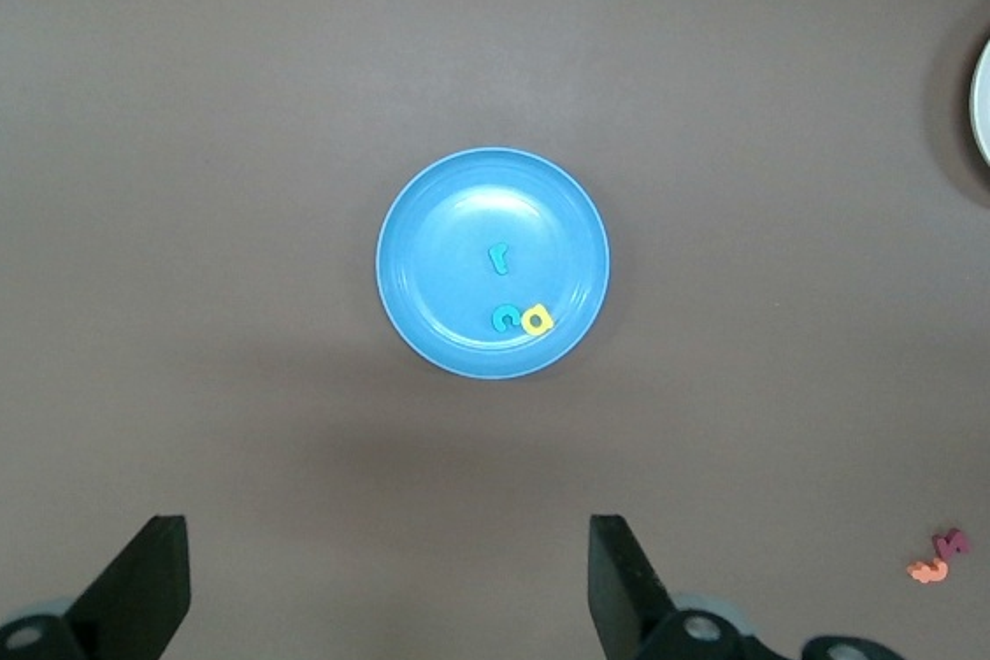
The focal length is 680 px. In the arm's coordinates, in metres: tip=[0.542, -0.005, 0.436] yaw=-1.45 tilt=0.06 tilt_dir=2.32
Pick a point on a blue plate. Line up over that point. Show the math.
Blue plate: at (492, 243)
Where the gripper would land: (448, 280)
Offset right in the picture ≈ 0.038 m
Offset up in the picture ≈ 0.033 m
Picture right, in the arm's axes = (cos(yaw), sin(yaw)) = (cos(-1.45), sin(-1.45)) = (0.121, -0.993)
Picture up, in the arm's axes = (-sin(yaw), cos(yaw)) = (0.993, 0.121)
Move = offset right * picture right + offset up * picture up = 0.038 * (0.121, -0.993) + 0.033 * (0.993, 0.121) = (0.037, -0.034) m
Goal = tip + move = (0.542, -0.005) + (0.037, -0.034) = (0.579, -0.039) m
Distance to move = sqrt(0.037^2 + (-0.034)^2) = 0.050 m
Already lined up (within 0.02 m)? 0.050 >= 0.02, so no
